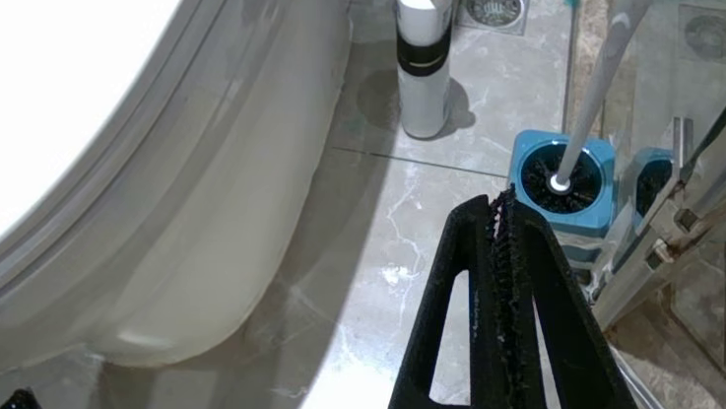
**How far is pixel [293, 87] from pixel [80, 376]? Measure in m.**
0.397 m

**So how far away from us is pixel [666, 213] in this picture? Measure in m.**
0.413 m

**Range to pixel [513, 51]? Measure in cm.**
86.8 cm

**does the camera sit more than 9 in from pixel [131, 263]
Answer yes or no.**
yes

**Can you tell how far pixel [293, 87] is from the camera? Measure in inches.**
27.6 in

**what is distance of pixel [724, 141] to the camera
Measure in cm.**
34.7 cm

